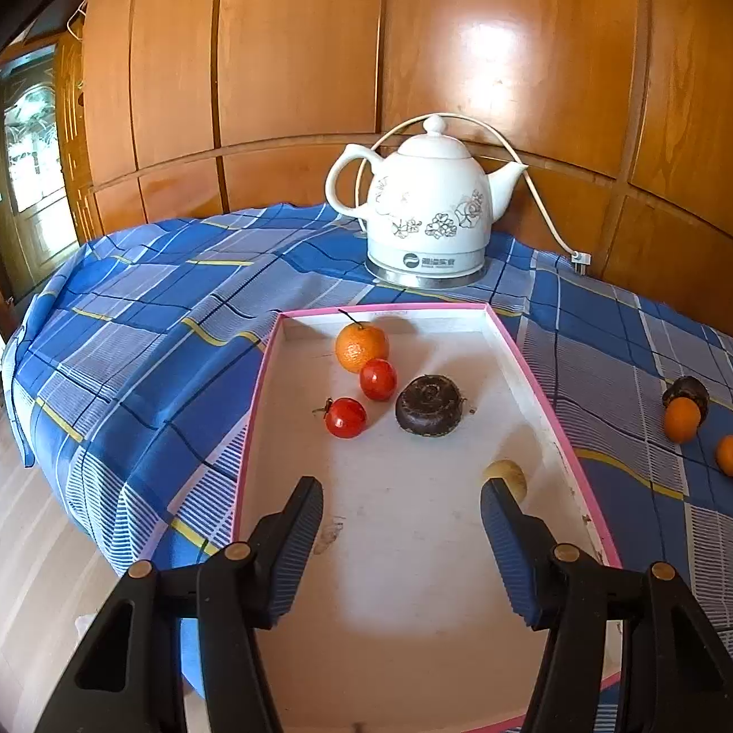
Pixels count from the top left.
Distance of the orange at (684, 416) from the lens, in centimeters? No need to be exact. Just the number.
22

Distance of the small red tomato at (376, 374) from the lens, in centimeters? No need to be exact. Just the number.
23

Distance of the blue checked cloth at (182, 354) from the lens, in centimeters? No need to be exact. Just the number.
27

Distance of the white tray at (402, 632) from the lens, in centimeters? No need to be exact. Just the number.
14

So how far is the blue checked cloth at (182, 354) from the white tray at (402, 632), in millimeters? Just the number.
284

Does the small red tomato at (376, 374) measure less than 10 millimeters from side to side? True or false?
False

